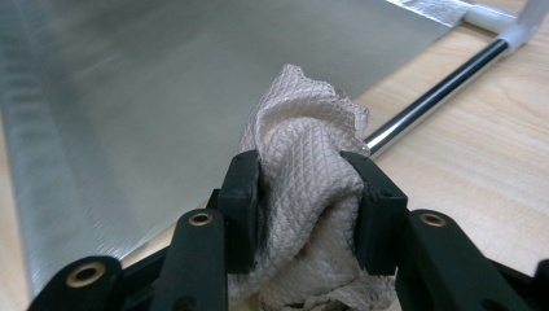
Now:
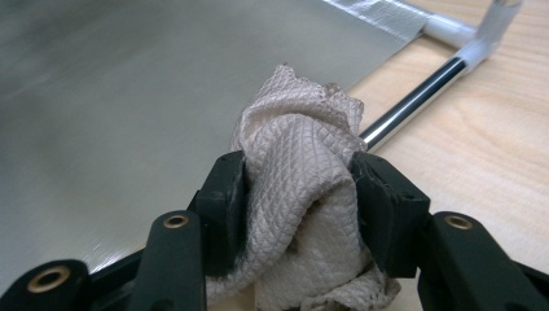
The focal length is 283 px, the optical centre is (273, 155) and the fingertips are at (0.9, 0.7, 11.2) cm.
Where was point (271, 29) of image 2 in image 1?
[319, 17]
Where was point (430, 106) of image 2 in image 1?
[473, 83]
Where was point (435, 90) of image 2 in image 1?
[476, 70]
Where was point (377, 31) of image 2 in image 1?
[420, 19]
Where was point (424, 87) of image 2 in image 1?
[464, 68]
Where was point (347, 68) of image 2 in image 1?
[393, 50]
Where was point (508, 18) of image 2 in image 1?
[548, 4]
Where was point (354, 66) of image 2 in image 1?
[399, 49]
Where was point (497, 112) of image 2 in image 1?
[538, 89]
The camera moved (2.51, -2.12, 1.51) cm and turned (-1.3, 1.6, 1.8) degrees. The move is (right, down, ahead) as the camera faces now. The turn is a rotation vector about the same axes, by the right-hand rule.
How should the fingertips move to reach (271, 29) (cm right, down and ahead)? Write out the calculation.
In image 1: (319, 17)
Lens distortion: small
With the camera's turn undone = (319, 17) rotated by (1.3, -1.6, -1.8) degrees = (307, 8)
Disparity in x = 307 - 271 = 36 px
Pixels from centre = 307 - 273 = 34 px
Depth = (focal length * move right - pixels from centre * move ahead) / disparity = (283 * 2.51 - 34 * 1.51) / 36 = (710.33 - 51.34) / 36 = 658.99 / 36 = 18.3 cm
Right of the camera = (x - centre x) * depth / focal length = (271 - 273) * 18.3 / 283 = -0.1 cm
Down from the camera = (y - centre y) * depth / focal length = (29 - 155) * 18.3 / 283 = -8.1 cm
Offset = (right, down, depth) - fingertips = (-0.1, -8.1, 18.3) - (0.9, 0.7, 11.2) = (-1.0, -8.8, 7.1) cm
If I closed now, would that point be between the fingertips? no
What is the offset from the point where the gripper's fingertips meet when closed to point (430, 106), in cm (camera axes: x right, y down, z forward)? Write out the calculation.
In image 1: (473, 83)
Lens distortion: small
With the camera's turn undone = (473, 83) rotated by (1.3, -1.6, -1.8) degrees = (460, 71)
Disparity in y = 71 - 106 = -35 px
Pixels from centre = 71 - 155 = -84 px
Depth = (focal length * move down - pixels from centre * move ahead) / disparity = (283 * (-2.12) - (-84) * 1.51) / (-35) = (-599.96 - (-126.84)) / (-35) = -473.12 / (-35) = 13.5 cm
Right of the camera = (x - centre x) * depth / focal length = (430 - 273) * 13.5 / 283 = 7.5 cm
Down from the camera = (y - centre y) * depth / focal length = (106 - 155) * 13.5 / 283 = -2.3 cm
Offset = (right, down, depth) - fingertips = (7.5, -2.3, 13.5) - (0.9, 0.7, 11.2) = (6.6, -3.0, 2.3) cm
If I closed now, would that point be between the fingertips? no
